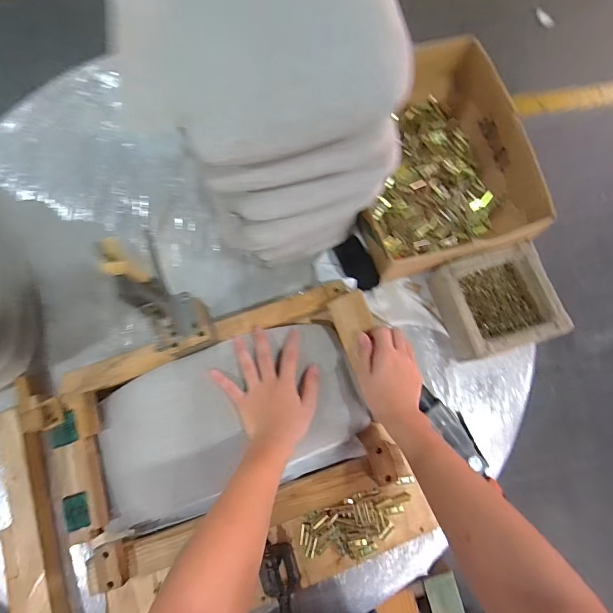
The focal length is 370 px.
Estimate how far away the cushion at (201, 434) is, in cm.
58.1
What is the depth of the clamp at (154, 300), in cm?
48.5
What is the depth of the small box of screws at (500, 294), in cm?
63.7
